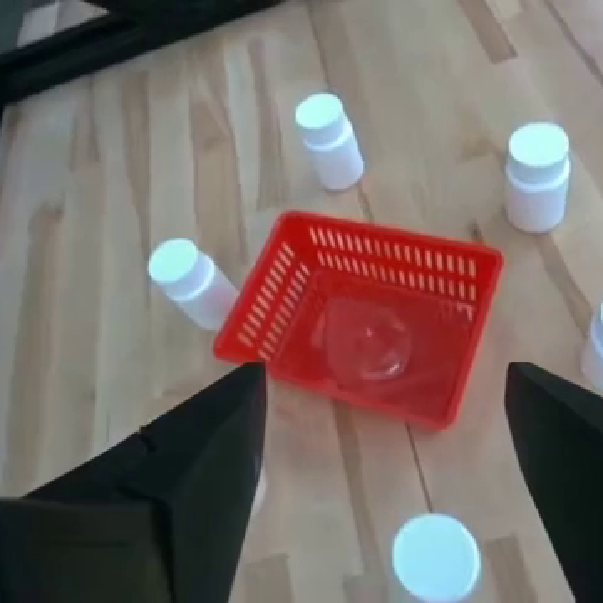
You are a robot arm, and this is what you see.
Operator: Along the approach vector, what's the offset from the TCP to the red basket located at [367, 319]?
(a) 707 mm
(b) 256 mm
(c) 359 mm
(d) 504 mm
Robot: (b) 256 mm
